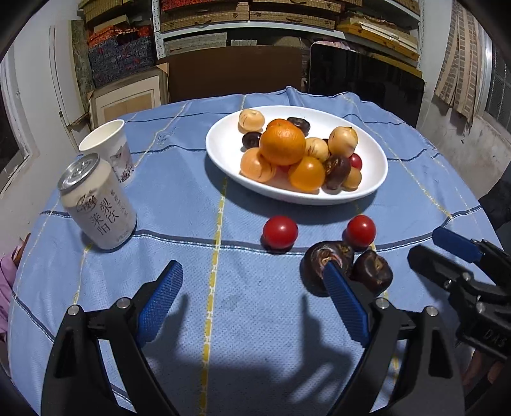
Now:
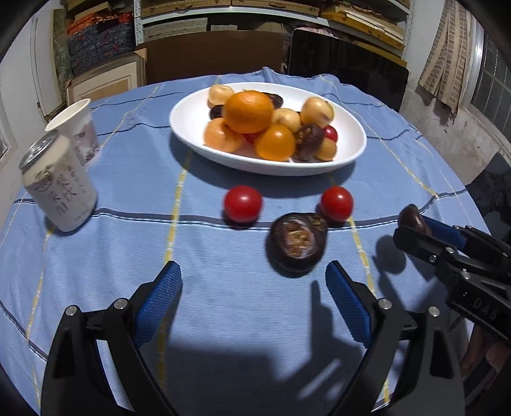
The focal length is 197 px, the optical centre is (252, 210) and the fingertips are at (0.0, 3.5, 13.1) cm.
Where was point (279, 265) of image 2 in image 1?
[312, 286]
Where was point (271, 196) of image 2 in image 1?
[302, 223]
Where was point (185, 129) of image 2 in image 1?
[220, 155]
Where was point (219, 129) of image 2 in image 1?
[255, 159]
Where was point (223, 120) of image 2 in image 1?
[258, 150]
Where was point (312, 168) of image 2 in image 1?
[341, 199]
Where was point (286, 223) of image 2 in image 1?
[320, 251]
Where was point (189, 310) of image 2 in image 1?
[232, 325]
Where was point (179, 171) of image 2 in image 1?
[218, 197]
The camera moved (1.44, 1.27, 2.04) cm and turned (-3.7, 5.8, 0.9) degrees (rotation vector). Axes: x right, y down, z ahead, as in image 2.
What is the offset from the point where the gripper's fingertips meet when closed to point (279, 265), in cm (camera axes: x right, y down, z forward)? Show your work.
Same point in image 1: (312, 286)
Lens distortion: too large to triangulate
Depth ≈ 13.7 cm
Right of the camera = (x - centre x) × depth / focal length = (279 - 252) × 13.7 / 197 = 1.9 cm
Down from the camera = (y - centre y) × depth / focal length = (265 - 210) × 13.7 / 197 = 3.8 cm
From the fingertips = (right, down, depth) - fingertips = (1.9, 3.8, 13.7) - (0.0, 3.5, 13.1) = (1.9, 0.3, 0.6) cm
Would the fingertips close on that exact spot? yes
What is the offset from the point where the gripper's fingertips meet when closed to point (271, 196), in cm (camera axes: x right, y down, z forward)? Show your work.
Same point in image 1: (302, 223)
Lens distortion: too large to triangulate
Depth ≈ 17.8 cm
Right of the camera = (x - centre x) × depth / focal length = (271 - 252) × 17.8 / 197 = 1.7 cm
Down from the camera = (y - centre y) × depth / focal length = (196 - 210) × 17.8 / 197 = -1.3 cm
From the fingertips = (right, down, depth) - fingertips = (1.7, -1.3, 17.8) - (0.0, 3.5, 13.1) = (1.7, -4.8, 4.7) cm
Would the fingertips close on that exact spot? no
